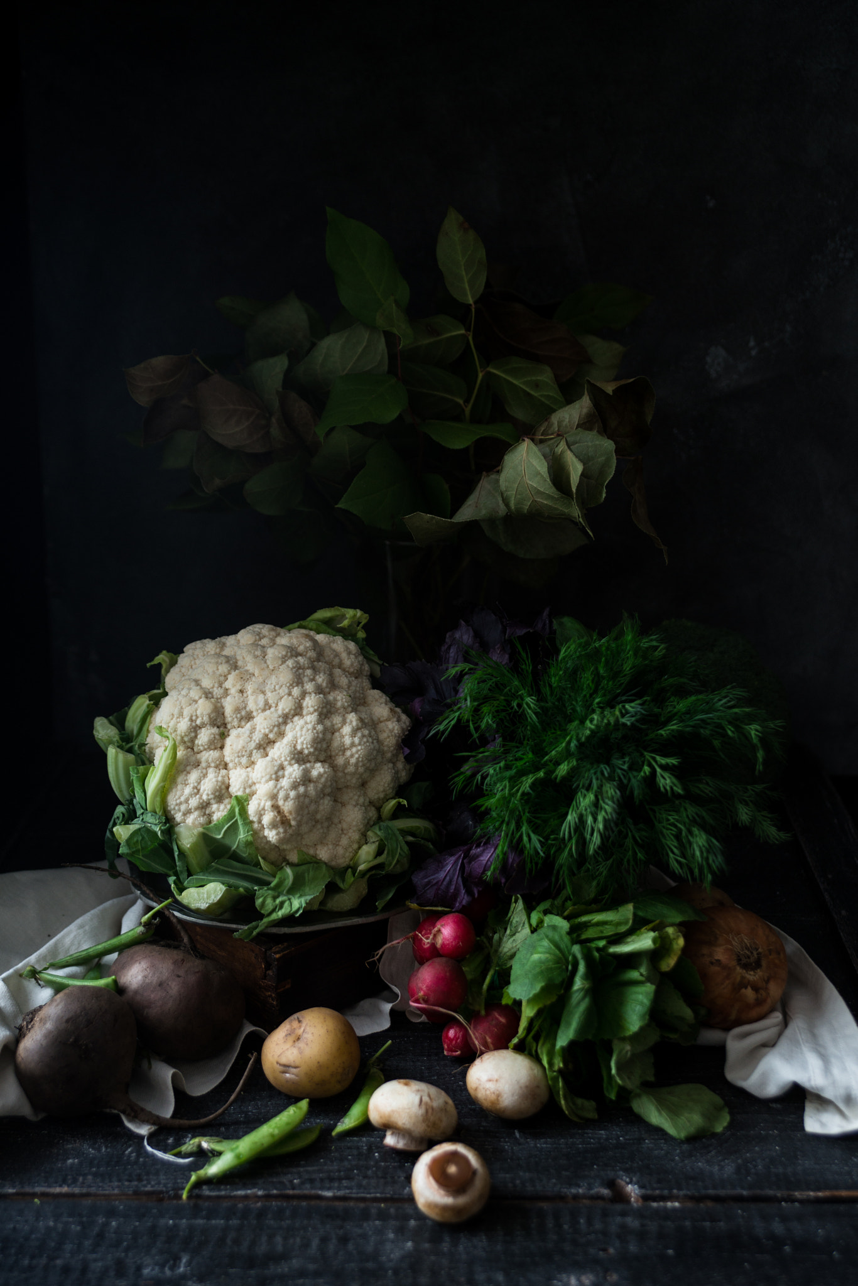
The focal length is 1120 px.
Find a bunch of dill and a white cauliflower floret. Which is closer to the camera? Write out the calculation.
Bunch of dill: pixel (611, 759), depth ≈ 66.3 cm
White cauliflower floret: pixel (281, 741), depth ≈ 73.6 cm
Comparison: 66.3 < 73.6
Closer: bunch of dill
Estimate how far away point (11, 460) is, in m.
0.928
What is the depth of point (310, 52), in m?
0.910
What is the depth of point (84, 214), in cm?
93.5
